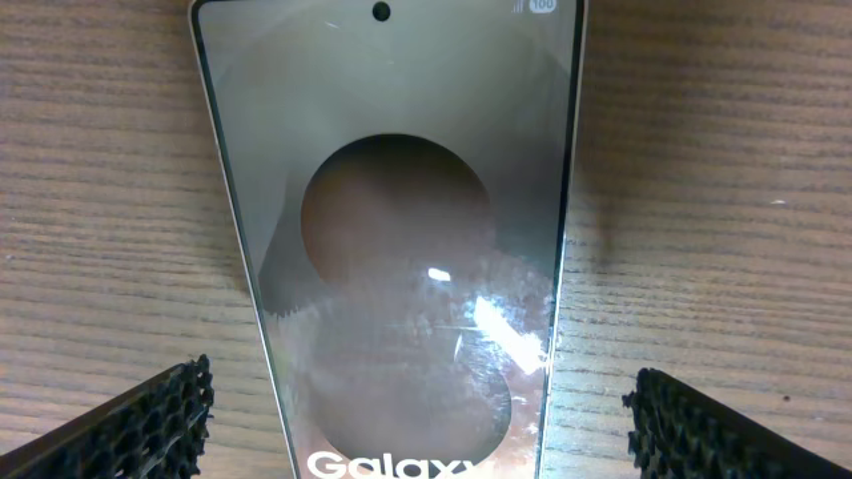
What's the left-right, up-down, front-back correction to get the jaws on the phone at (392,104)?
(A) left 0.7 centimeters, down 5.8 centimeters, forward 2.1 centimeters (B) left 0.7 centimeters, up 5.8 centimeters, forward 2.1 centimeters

B

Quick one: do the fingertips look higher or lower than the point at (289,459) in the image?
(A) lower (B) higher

B

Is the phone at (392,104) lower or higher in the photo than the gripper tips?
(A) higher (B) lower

A

